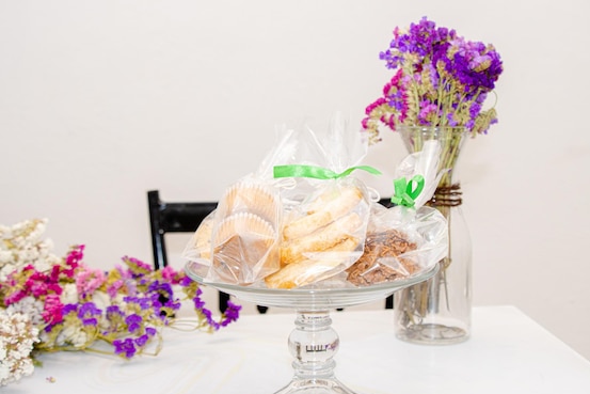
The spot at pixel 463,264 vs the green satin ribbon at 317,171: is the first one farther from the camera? yes
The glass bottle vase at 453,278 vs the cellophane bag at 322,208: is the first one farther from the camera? yes
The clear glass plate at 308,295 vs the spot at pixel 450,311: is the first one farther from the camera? no
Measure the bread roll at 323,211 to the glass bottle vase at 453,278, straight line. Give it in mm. roughly 423 mm
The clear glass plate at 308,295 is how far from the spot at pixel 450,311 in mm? roughly 498 mm
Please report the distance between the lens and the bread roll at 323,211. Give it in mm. roughly 1162 mm
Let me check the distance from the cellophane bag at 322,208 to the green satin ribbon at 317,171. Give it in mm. roughly 52 mm
